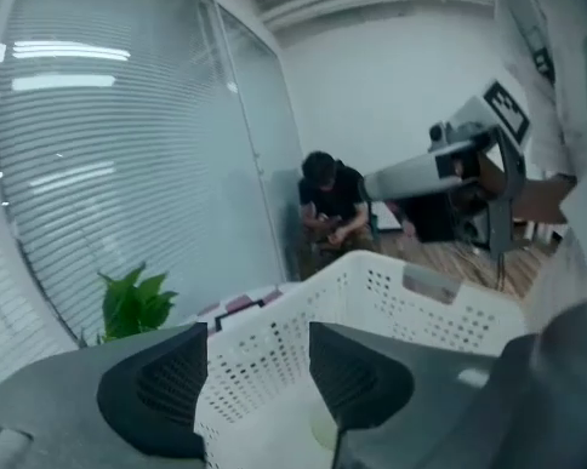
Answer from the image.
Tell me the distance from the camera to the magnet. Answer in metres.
magnet not found
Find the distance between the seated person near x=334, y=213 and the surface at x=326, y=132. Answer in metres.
approx. 1.15 m
